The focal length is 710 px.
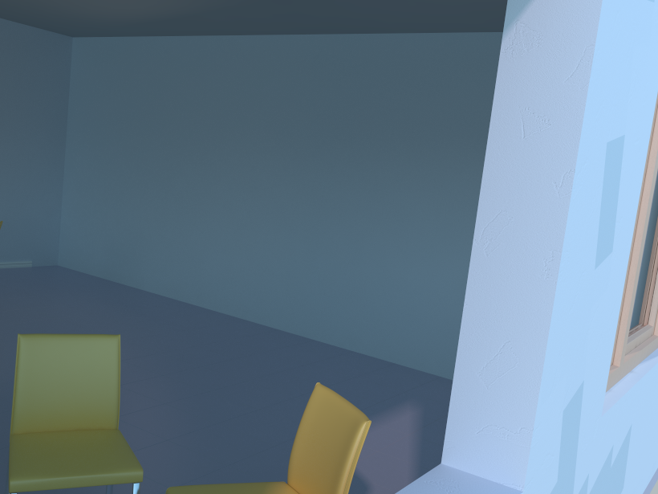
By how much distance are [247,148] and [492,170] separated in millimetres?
4857

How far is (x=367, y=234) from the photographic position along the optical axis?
18.2 feet

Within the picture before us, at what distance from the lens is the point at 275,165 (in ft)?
20.0

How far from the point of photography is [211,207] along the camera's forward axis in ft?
21.5

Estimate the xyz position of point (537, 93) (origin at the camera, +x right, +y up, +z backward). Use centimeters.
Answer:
(45, 33, -154)

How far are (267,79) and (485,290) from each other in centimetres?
497

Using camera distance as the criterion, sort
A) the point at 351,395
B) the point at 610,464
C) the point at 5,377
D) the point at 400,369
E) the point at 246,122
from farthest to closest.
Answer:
the point at 246,122 > the point at 400,369 > the point at 351,395 > the point at 5,377 > the point at 610,464

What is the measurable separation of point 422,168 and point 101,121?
381cm

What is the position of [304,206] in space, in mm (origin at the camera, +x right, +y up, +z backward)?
(-203, 337, -5897)

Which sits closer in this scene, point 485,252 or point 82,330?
point 485,252

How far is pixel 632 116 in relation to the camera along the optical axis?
188cm

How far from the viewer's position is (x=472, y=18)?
4837 millimetres

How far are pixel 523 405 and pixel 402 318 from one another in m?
3.80

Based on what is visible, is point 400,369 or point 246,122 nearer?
point 400,369

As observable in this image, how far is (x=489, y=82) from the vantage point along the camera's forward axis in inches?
203

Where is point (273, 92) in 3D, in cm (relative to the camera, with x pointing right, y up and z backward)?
(-48, 133, -620)

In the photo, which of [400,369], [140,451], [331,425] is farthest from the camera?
[400,369]

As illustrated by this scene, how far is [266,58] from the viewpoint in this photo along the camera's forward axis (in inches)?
247

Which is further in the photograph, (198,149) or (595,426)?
(198,149)

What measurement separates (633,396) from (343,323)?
10.4ft

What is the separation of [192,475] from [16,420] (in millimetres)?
921

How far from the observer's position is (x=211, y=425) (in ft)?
12.1

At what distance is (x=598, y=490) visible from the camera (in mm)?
2375
